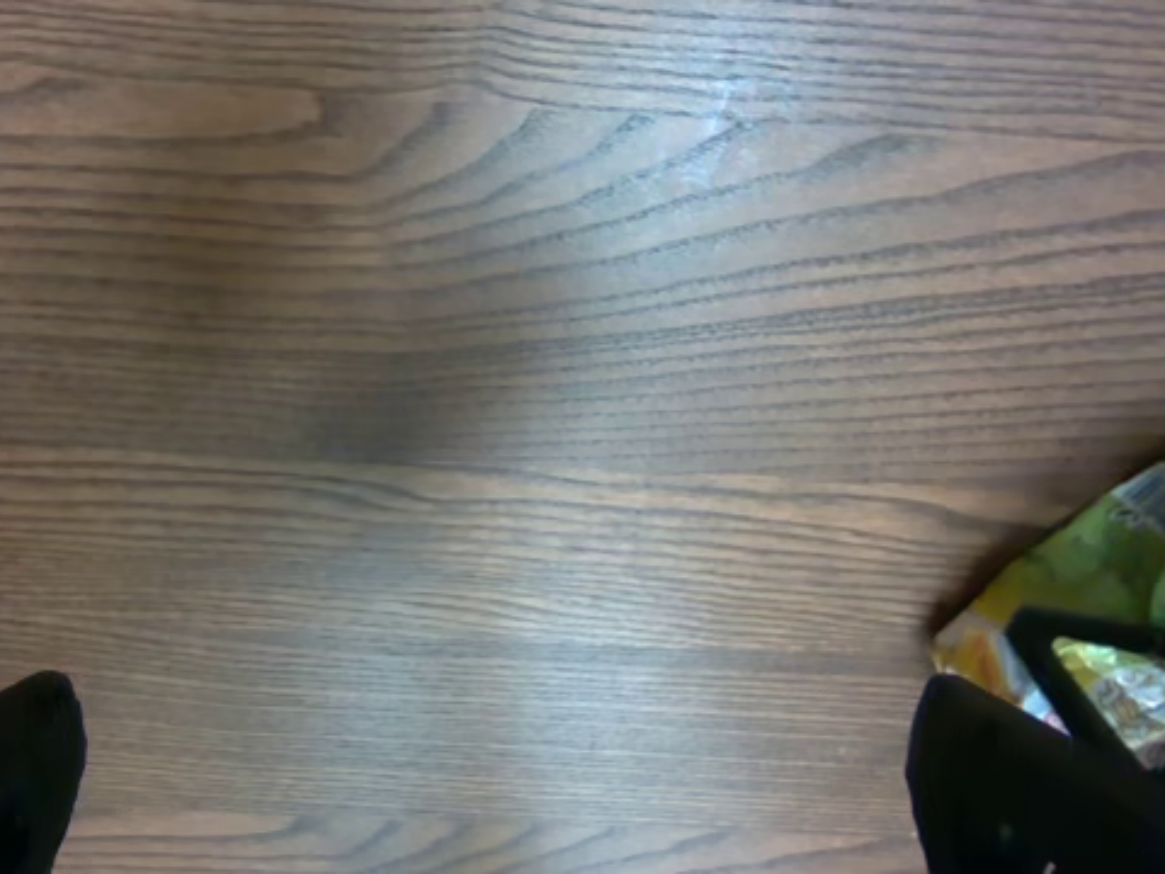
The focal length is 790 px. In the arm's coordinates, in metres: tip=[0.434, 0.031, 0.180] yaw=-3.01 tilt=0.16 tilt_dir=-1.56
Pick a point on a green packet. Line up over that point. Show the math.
Green packet: pixel (1146, 559)
Spot straight below the gripper: (472, 376)
Error right in the image ≈ 0.231 m
Error up in the image ≈ -0.056 m
Image right, in the arm's axes = (cos(yaw), sin(yaw)) = (cos(-3.01), sin(-3.01)) = (-0.991, -0.131)
Image up, in the arm's axes = (-sin(yaw), cos(yaw)) = (0.131, -0.991)
Move = error right * image right + error up * image up = 0.231 * (-0.991, -0.131) + (-0.056) * (0.131, -0.991) = (-0.236, 0.025) m
Goal = tip + move = (0.434, 0.031) + (-0.236, 0.025) = (0.198, 0.056) m
Length of the move = sqrt((-0.236)^2 + 0.025^2) = 0.237 m
Lined up to begin with (within 0.02 m)? 0.237 >= 0.02, so no
